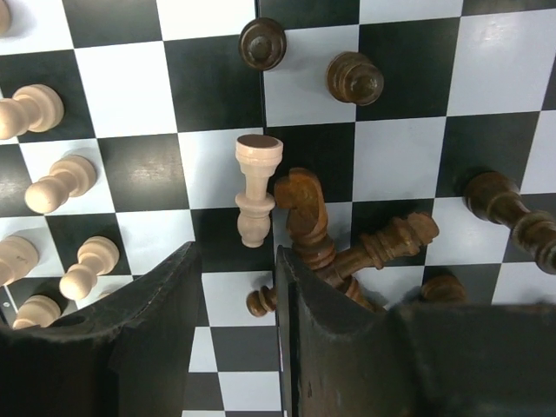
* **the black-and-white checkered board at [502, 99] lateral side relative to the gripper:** Right.
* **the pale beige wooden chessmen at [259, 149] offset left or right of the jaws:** Right: 8 millimetres.
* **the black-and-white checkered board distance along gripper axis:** 28 millimetres.
